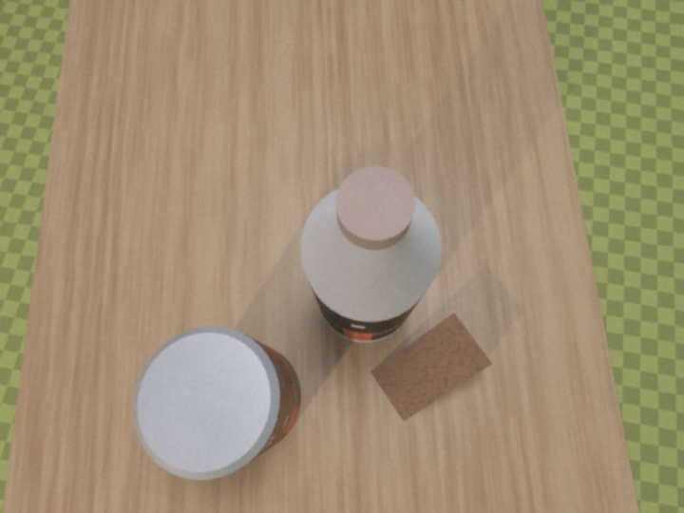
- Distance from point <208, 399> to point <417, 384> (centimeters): 15.3
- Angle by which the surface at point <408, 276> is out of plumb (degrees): 30
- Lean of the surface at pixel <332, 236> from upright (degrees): 30
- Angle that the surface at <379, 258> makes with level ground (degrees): 60
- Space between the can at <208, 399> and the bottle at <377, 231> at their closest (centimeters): 3.9
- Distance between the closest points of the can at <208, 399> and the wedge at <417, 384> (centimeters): 5.1
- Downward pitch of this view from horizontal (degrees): 74
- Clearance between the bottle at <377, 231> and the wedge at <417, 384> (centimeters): 1.3
